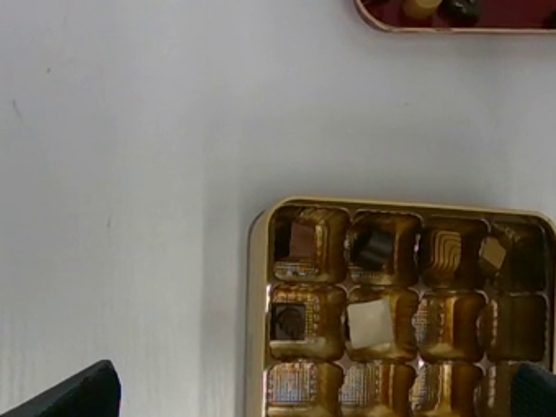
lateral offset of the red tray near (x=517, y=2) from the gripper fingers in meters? Compared with the fingertips, the red tray sits off to the side by 0.135 m to the right.
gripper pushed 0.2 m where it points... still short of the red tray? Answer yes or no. Yes
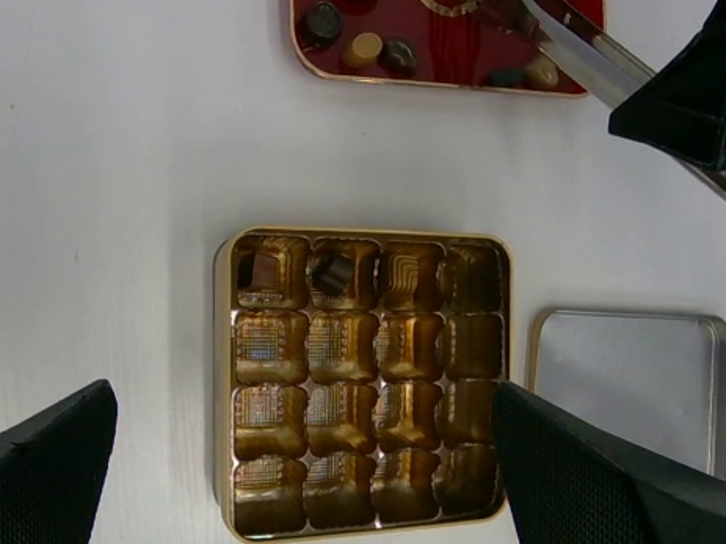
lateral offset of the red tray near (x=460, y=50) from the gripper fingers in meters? Compared with the fingertips, the red tray sits off to the side by 0.108 m to the right.
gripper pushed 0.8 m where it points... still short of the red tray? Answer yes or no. No
